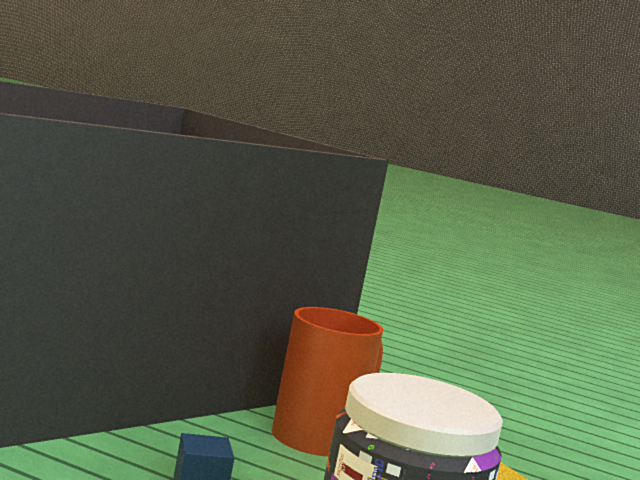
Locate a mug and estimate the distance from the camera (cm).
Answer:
(322, 374), 69.7 cm

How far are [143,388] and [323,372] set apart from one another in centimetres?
13.4

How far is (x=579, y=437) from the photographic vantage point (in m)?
0.870

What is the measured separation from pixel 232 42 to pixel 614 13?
163.5cm

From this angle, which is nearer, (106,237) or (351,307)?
(106,237)

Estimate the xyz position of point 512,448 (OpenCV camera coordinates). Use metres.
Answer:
(0.167, 0.181, 0.806)

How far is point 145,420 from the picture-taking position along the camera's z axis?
0.699m

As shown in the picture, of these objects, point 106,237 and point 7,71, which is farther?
point 7,71

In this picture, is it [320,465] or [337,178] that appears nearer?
[320,465]

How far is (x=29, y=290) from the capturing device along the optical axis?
602mm

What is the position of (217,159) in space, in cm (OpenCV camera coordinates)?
(-7.5, -5.9, 68.4)

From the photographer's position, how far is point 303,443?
70.7cm

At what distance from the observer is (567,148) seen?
3661 millimetres

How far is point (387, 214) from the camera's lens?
7.339ft

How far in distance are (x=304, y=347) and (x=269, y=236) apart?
3.81 inches

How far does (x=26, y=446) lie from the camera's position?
62.6cm

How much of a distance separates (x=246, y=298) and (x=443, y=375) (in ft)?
1.061

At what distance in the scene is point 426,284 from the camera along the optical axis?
4.801 feet
